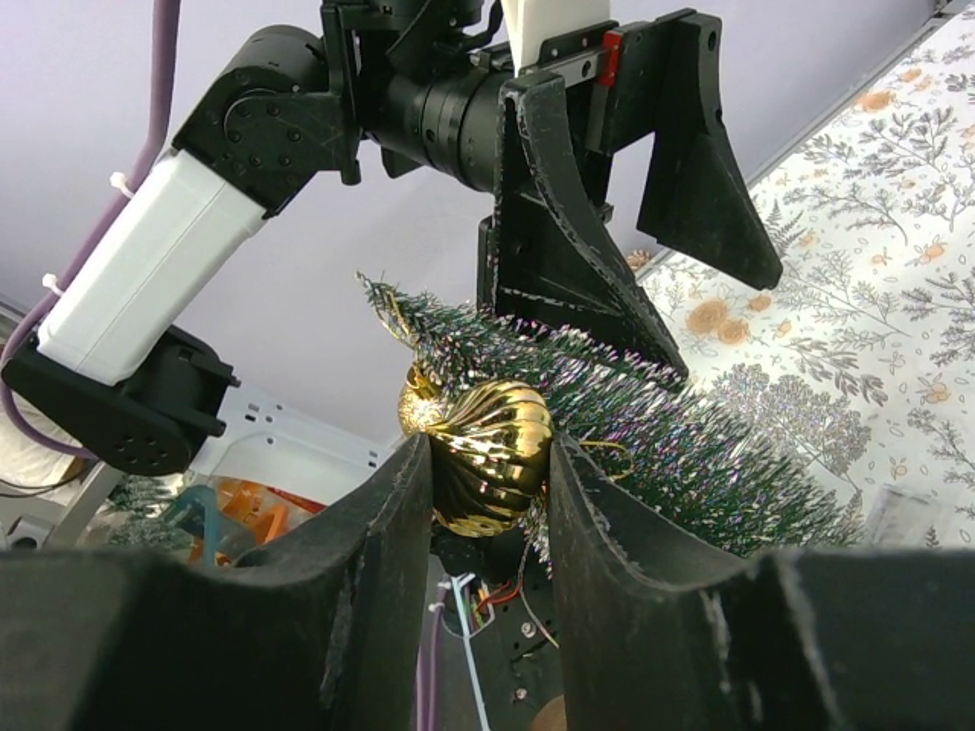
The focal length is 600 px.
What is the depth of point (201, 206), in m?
0.30
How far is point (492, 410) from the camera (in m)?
0.14
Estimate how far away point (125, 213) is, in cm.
31.3
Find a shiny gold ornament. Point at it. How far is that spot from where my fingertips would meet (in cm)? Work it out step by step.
Where the fingertips would meet: pixel (486, 449), depth ≈ 14.9 cm
Shiny gold ornament: pixel (492, 442), depth ≈ 13.3 cm
Ahead = object depth - fingertip depth = 13.3 - 14.9 = -1.6 cm
Right of the fingertips ≈ 0.2 cm
Down from the fingertips ≈ -0.4 cm
Distance = sqrt(ahead^2 + right^2 + down^2) = sqrt((-1.6)^2 + 0.2^2 + (-0.4)^2) = 1.7 cm
